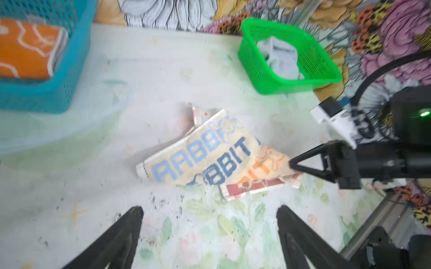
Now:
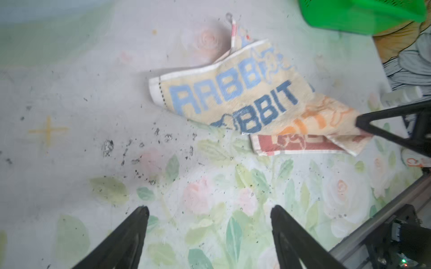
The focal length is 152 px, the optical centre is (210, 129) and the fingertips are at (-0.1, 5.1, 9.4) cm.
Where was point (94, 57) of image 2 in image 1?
[107, 152]
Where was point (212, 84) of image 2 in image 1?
[184, 153]
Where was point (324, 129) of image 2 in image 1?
[269, 174]
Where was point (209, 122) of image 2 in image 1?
[184, 183]
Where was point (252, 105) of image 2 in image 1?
[216, 163]
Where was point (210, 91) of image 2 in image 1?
[183, 158]
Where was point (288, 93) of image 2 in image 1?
[243, 147]
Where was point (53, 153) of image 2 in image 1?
[78, 231]
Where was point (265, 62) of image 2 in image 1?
[222, 128]
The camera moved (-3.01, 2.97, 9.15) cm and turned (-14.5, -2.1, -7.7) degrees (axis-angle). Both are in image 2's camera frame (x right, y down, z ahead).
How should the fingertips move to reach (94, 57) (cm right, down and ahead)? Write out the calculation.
In image 1: (107, 152)
Lens distortion: small, but non-square pixels can throw off triangulation
Estimated depth ≈ 19.4 cm
Right of the camera ≈ -14.8 cm
Down from the camera ≈ -8.6 cm
From the fingertips = (right, down, depth) − fingertips = (-14.8, -8.6, 19.4) − (-0.1, 5.1, 9.4) = (-14.7, -13.7, 10.0) cm
If I closed now, would that point be between the fingertips? no
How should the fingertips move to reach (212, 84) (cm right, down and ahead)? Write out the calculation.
In image 1: (184, 153)
Lens distortion: small, but non-square pixels can throw off triangulation
Estimated depth ≈ 23.3 cm
Right of the camera ≈ 0.4 cm
Down from the camera ≈ -6.5 cm
From the fingertips = (right, down, depth) − fingertips = (0.4, -6.5, 23.3) − (-0.1, 5.1, 9.4) = (0.5, -11.6, 13.9) cm
If I closed now, would that point be between the fingertips? no
